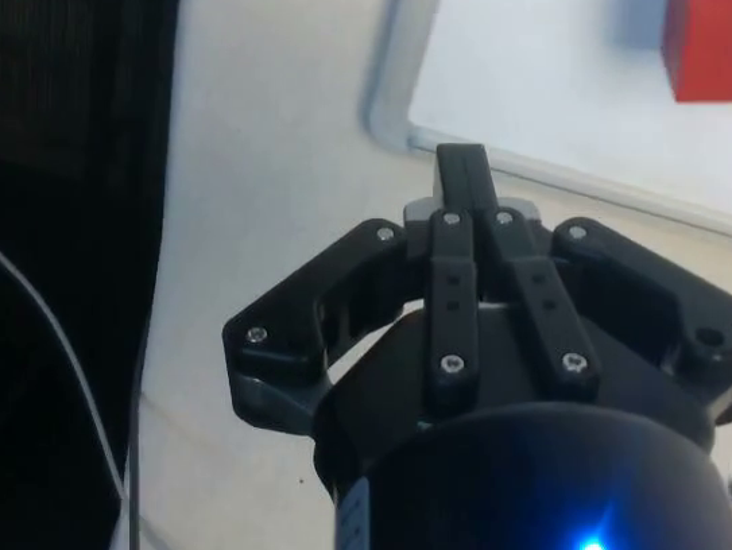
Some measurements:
With pixel 279,182 set to zero depth, pixel 101,391 sits at 32 in.
Measured from the camera, pixel 574,204 is 16 in away.
Of pixel 530,290 and pixel 188,224, the more remote from the camera is pixel 188,224.
Measured from the camera, pixel 126,92 is 48 in away.
The depth of pixel 430,547 is 4 in.
The straight-line distance between pixel 126,92 and pixel 430,547 is 48 in.
